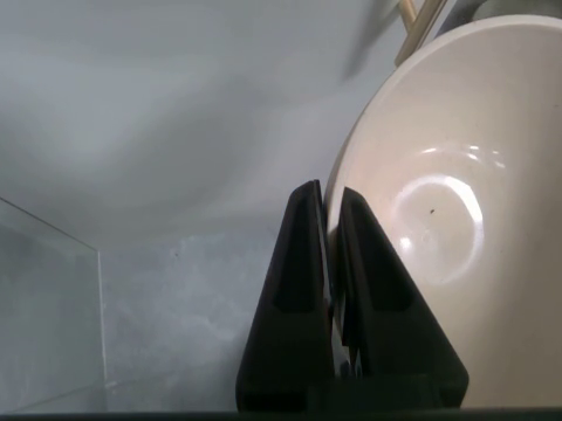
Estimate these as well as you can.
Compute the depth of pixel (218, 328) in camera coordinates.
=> Around 0.725 m.
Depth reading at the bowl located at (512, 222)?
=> Close to 0.170 m.
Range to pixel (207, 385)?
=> I'd say 0.699 m.
